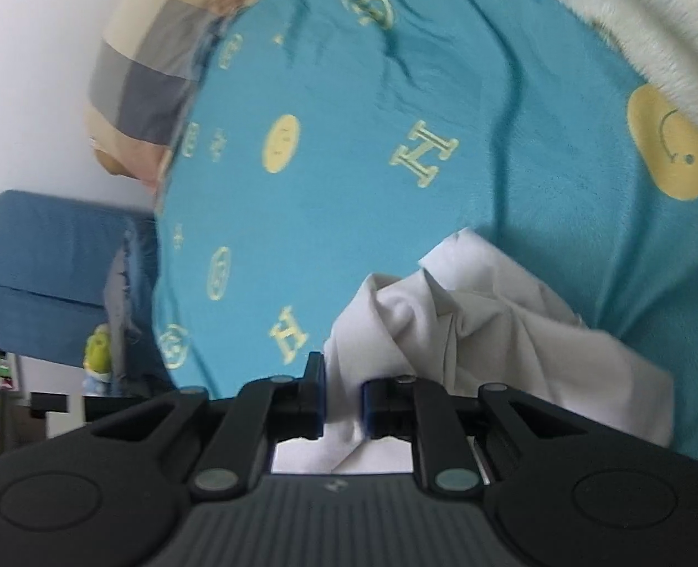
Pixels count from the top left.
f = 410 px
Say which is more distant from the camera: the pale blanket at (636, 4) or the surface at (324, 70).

The surface at (324, 70), it's more distant.

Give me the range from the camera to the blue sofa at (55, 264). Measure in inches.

It's roughly 46.1 inches from the lens.

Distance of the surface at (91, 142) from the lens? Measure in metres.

It's roughly 1.046 metres from the lens.

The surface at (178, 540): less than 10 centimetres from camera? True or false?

true

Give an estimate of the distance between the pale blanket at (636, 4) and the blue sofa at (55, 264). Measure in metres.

It comes to 1.559 metres.

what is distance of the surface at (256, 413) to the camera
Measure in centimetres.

About 8.0 centimetres from the camera.

